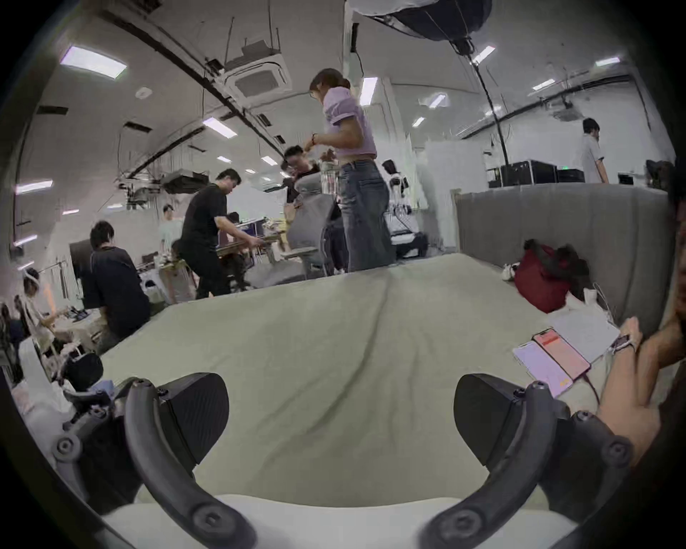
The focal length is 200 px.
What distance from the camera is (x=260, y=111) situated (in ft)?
14.812

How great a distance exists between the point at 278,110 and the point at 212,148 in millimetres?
2550

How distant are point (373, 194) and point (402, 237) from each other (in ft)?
7.037

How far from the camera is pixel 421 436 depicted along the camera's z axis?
22.2 centimetres

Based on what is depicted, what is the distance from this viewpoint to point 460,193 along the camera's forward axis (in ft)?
3.169

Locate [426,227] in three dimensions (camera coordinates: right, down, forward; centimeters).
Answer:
(151.4, -87.1, 345.8)

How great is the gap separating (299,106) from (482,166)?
5.501 metres

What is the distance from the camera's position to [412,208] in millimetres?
3118

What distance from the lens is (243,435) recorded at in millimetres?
250

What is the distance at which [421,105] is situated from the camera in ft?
16.060

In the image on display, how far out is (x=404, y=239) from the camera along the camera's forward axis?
9.607ft

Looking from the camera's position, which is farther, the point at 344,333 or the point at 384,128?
the point at 384,128

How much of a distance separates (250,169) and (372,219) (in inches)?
296.53

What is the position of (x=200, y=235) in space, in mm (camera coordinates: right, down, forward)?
(-1126, -309, 1338)

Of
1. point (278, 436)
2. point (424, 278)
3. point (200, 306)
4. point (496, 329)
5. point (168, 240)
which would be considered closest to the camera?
point (278, 436)

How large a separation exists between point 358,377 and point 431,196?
332.3cm

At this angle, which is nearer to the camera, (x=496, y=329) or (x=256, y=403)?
(x=256, y=403)

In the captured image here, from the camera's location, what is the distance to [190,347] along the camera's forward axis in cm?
54.6

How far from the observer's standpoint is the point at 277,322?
66.7 centimetres

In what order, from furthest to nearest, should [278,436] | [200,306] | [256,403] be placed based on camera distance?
1. [200,306]
2. [256,403]
3. [278,436]

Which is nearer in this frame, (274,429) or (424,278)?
(274,429)

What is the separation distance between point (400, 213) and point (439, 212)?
61.8 centimetres

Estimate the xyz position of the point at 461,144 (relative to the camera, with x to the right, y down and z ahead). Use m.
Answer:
(1.837, -2.028, 2.387)
